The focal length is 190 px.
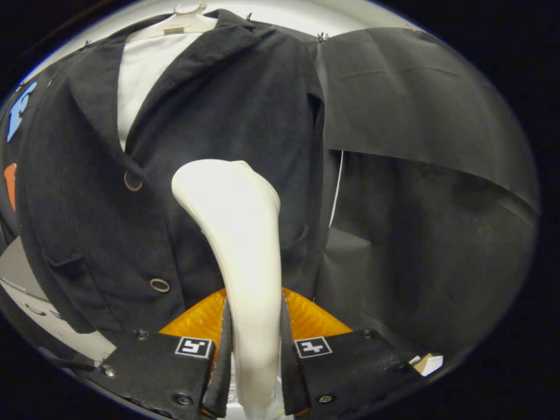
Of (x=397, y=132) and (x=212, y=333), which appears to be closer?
(x=212, y=333)

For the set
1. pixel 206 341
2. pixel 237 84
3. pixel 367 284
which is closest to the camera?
pixel 206 341

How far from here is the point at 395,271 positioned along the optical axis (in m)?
0.608

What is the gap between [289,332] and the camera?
7.9 centimetres

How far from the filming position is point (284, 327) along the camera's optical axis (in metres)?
0.085

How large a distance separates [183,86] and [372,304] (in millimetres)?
985

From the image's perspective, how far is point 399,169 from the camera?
0.549 meters

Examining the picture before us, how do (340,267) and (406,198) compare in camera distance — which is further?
(340,267)

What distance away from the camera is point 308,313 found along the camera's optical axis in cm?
9.9

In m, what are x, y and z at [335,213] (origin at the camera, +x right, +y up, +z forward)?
(0.251, -0.018, 0.838)

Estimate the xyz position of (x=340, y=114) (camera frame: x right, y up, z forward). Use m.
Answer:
(0.245, 0.419, 0.629)

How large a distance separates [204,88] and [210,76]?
1.6cm

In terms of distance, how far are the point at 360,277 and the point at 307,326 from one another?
79.5 centimetres

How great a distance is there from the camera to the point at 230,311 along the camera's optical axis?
0.102 metres

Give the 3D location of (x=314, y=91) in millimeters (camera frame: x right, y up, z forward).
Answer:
(46, 161, 183)

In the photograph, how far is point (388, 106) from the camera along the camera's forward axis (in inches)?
17.69

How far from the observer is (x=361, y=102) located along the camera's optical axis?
53.1cm

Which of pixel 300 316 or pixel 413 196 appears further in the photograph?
pixel 413 196

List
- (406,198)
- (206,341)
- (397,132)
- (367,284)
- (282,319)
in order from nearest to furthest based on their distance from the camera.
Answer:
(206,341) → (282,319) → (397,132) → (406,198) → (367,284)

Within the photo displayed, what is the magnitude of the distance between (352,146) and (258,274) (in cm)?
65.0

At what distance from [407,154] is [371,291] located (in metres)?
0.644

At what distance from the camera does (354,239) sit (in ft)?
2.531

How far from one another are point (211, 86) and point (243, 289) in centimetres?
19.4
